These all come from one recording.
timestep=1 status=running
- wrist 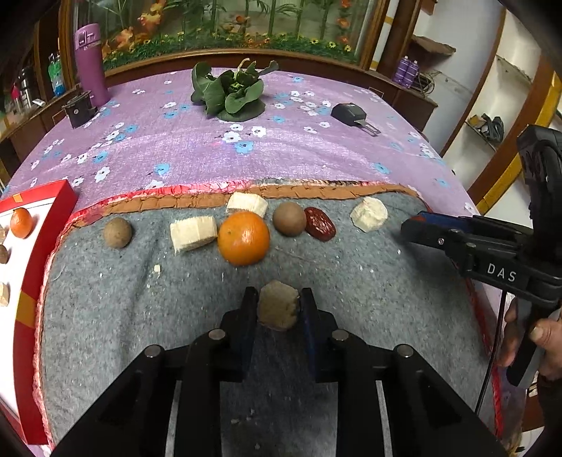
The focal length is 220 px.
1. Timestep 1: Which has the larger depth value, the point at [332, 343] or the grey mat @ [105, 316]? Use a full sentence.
Measured from the camera, the farther of the point at [332, 343] and the grey mat @ [105, 316] is the grey mat @ [105, 316].
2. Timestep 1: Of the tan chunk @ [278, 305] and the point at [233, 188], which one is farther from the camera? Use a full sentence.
For the point at [233, 188] versus the tan chunk @ [278, 305], the deeper object is the point at [233, 188].
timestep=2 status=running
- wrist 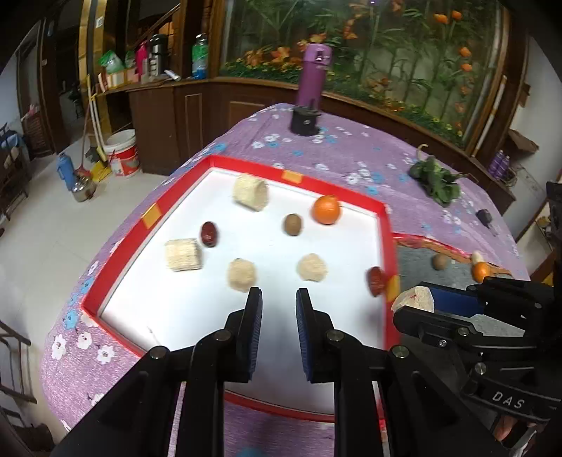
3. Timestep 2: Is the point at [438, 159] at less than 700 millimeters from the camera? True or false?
False
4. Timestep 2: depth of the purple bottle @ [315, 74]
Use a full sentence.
Looking through the camera, the purple bottle @ [315, 74] is about 400 millimeters away.
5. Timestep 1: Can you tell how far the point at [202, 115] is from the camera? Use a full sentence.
From the lens, the point at [202, 115] is about 263 millimeters away.
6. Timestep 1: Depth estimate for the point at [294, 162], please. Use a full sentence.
The estimated depth of the point at [294, 162] from the camera is 216 millimeters.
